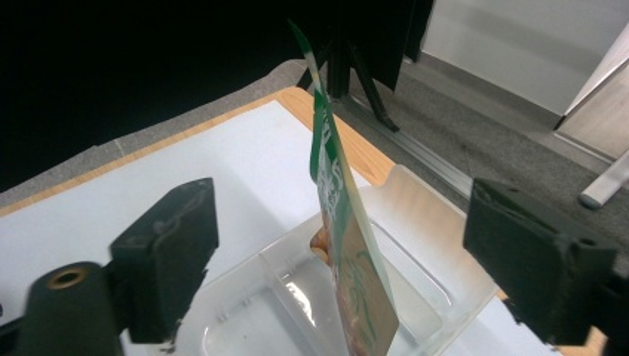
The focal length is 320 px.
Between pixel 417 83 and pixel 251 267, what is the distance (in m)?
1.617

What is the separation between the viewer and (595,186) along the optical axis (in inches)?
45.11

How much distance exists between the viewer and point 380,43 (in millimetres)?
1301

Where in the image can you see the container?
(423, 285)

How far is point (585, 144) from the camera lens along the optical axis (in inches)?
52.96

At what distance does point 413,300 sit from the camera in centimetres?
24.8

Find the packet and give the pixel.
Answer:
[349, 245]

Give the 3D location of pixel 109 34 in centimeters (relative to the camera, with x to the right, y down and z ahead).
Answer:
(-67.1, -46.8, 104.8)

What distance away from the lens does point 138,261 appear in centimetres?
6.1

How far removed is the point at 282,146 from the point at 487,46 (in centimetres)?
145.5

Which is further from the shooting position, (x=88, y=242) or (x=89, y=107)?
(x=89, y=107)

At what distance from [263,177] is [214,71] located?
3.828ft

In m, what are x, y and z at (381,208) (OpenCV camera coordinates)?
(0.069, 0.031, 0.330)

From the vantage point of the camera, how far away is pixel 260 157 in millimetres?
426

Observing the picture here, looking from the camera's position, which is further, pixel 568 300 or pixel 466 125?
pixel 466 125

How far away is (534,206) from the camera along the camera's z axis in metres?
0.076

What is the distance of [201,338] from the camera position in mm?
282

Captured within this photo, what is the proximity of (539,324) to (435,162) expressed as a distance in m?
1.312

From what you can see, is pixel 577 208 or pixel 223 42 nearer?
pixel 577 208
